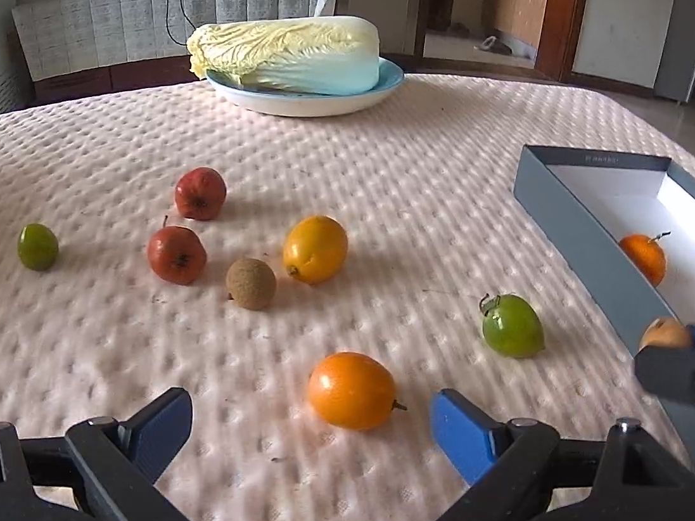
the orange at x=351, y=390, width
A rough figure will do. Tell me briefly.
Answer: The orange at x=351, y=390 is approximately 3 centimeters in width.
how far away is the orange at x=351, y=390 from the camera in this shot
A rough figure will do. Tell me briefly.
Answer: In camera coordinates, the orange at x=351, y=390 has a depth of 17 centimeters.
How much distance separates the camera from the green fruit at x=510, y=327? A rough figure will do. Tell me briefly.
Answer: The green fruit at x=510, y=327 sits 21 centimeters from the camera.
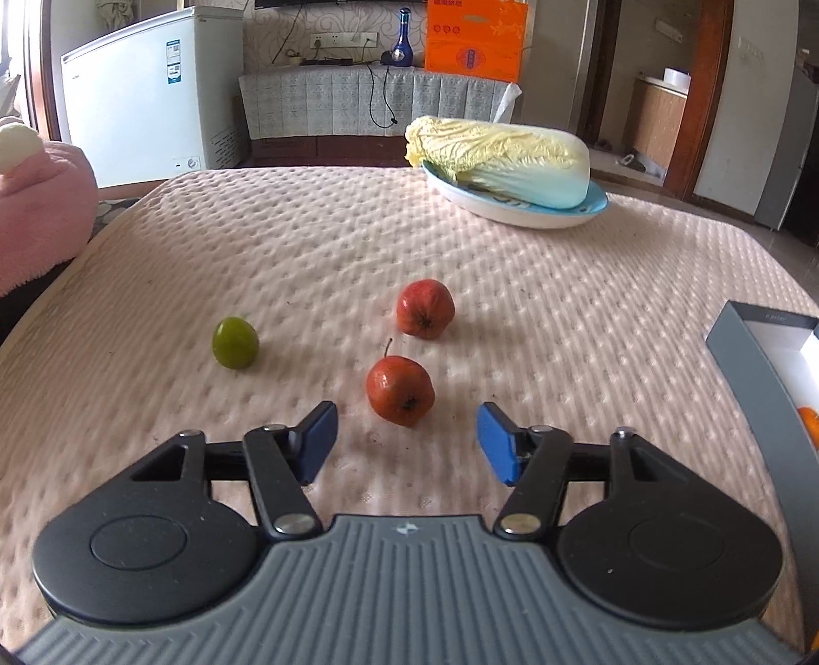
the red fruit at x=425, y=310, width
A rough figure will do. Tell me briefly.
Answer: The red fruit at x=425, y=310 is approximately 3 centimeters in width.
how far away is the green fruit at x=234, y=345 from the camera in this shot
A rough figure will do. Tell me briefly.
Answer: In camera coordinates, the green fruit at x=234, y=345 has a depth of 18 centimeters.
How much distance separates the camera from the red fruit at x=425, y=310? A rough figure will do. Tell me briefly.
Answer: The red fruit at x=425, y=310 sits 21 centimeters from the camera.
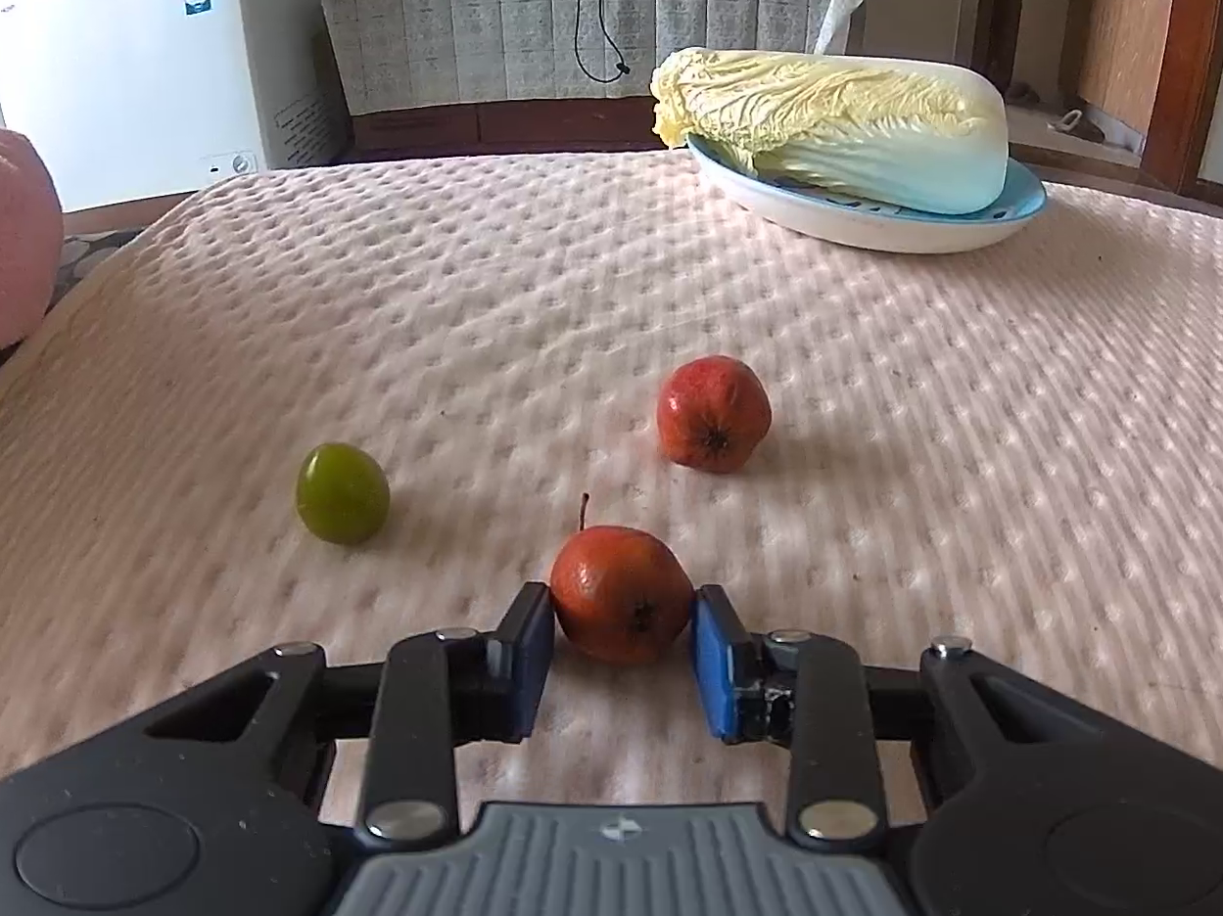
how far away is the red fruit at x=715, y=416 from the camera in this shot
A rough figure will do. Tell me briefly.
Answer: In camera coordinates, the red fruit at x=715, y=416 has a depth of 20 centimeters.
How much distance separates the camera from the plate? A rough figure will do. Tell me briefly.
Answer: The plate sits 31 centimeters from the camera.
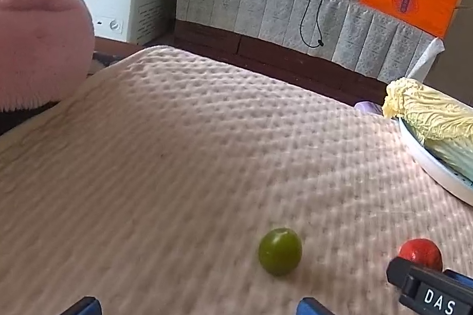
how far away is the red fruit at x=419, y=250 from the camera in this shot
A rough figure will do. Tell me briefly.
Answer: In camera coordinates, the red fruit at x=419, y=250 has a depth of 23 centimeters.
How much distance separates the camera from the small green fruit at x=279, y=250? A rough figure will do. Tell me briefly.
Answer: The small green fruit at x=279, y=250 sits 22 centimeters from the camera.
